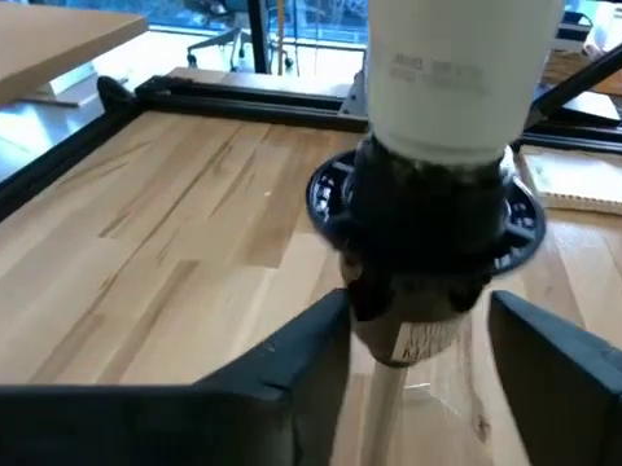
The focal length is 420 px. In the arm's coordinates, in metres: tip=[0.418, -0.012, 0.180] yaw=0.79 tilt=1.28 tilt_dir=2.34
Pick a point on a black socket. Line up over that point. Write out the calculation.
Black socket: at (426, 246)
Where the gripper would land: (410, 309)
Error right in the picture ≈ -0.001 m
Error up in the picture ≈ -0.013 m (as if seen from straight overhead; perspective puts the point's pixel above the landing spot)
Picture right, in the arm's axes = (cos(yaw), sin(yaw)) = (cos(0.79), sin(0.79)) = (0.704, 0.710)
Picture up, in the arm's axes = (-sin(yaw), cos(yaw)) = (-0.710, 0.704)
Move = error right × picture right + error up × picture up = -0.001 × (0.704, 0.710) + (-0.013) × (-0.710, 0.704) = (0.009, -0.010) m
Goal = tip + move = (0.418, -0.012) + (0.009, -0.010) = (0.427, -0.022) m
Distance to move = √(0.009² + (-0.010)²) = 0.013 m
Lined up already (within 0.02 m)? 0.013 < 0.02, so yes
